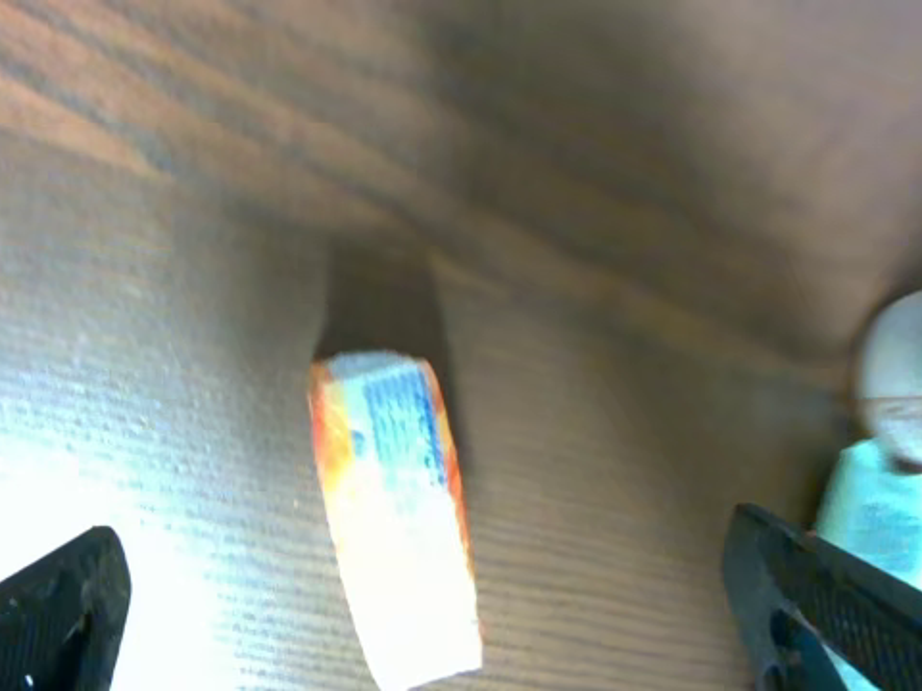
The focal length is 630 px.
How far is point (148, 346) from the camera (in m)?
0.17
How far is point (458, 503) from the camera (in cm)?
14.3
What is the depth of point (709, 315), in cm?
22.2
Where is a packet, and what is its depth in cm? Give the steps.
Location: (385, 448)
Opposite edges: (331, 531), (462, 502)
Apparent span = sqrt((462 - 331)^2 + (531 - 502)^2) = 134 px
Physical span ≈ 3.1 cm
Distance = focal length * physical span / apparent span = 630 * 3.1 / 134 = 14.6 cm
